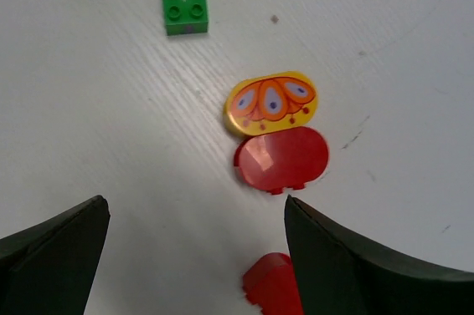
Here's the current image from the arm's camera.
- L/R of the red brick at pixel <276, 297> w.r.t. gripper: right
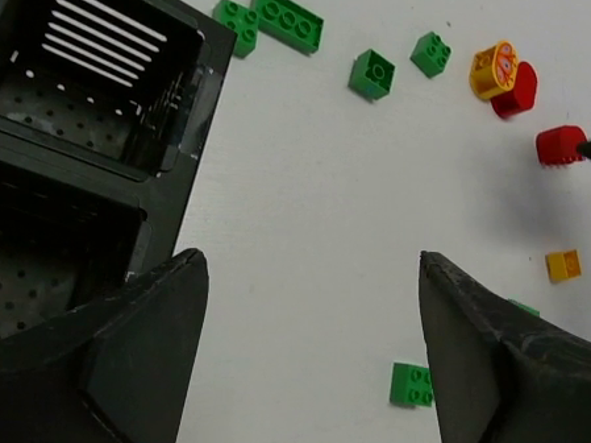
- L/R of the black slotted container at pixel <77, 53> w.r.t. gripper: left
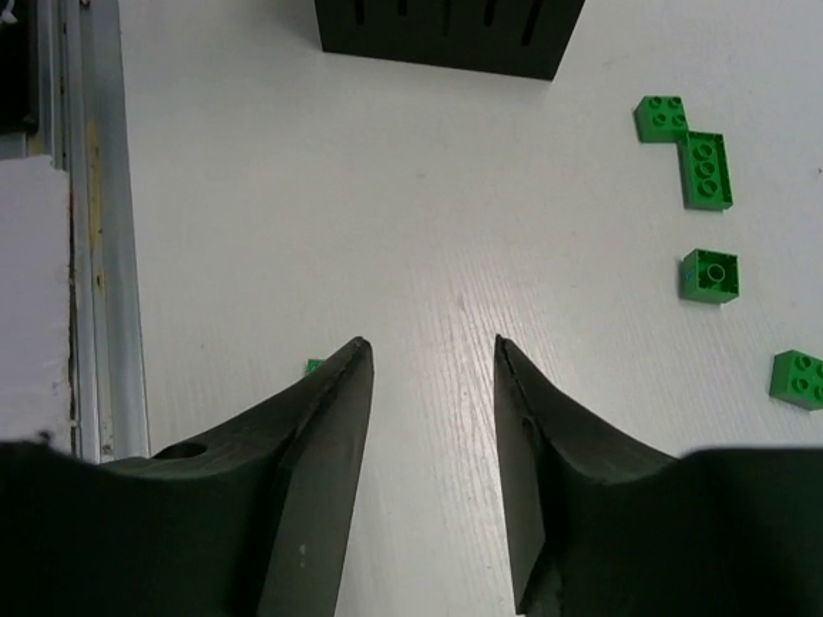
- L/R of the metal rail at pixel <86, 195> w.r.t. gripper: left
